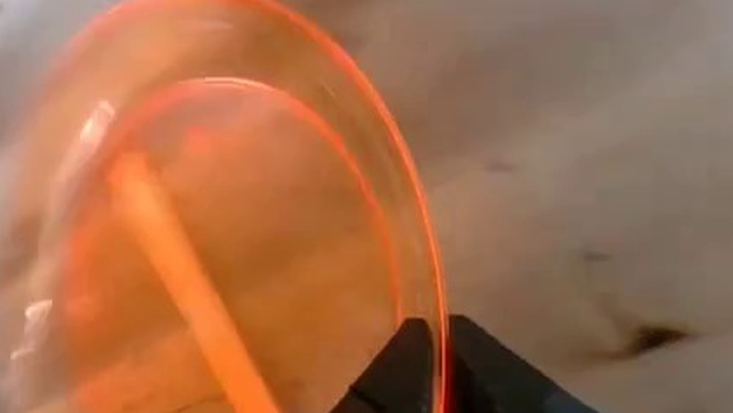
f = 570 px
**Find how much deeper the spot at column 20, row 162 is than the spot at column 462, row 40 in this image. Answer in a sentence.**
It's 8.8 cm deeper.

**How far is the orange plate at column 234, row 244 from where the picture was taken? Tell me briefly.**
About 14.6 cm from the camera.

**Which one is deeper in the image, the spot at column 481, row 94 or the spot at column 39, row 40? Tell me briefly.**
The spot at column 39, row 40, I'd say.

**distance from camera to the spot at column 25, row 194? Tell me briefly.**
Roughly 20.3 cm.

